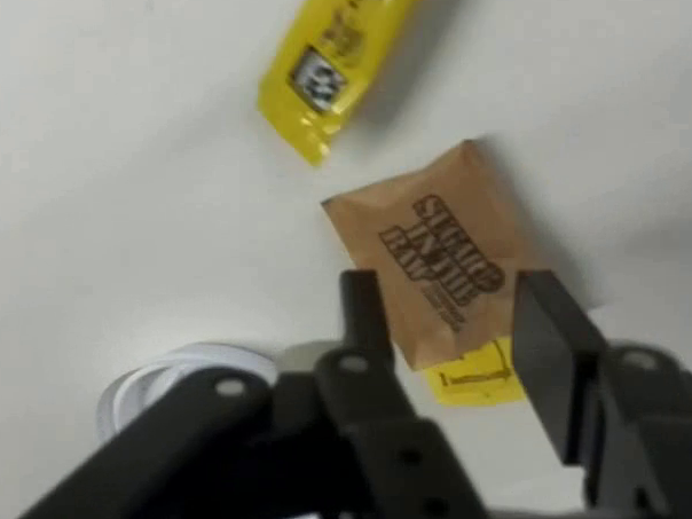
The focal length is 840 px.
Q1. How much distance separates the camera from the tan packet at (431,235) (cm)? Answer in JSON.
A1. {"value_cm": 23.1}

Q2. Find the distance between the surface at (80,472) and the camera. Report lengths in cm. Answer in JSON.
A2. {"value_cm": 10.1}

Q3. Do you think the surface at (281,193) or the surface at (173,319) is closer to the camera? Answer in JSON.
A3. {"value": "surface at (281,193)"}

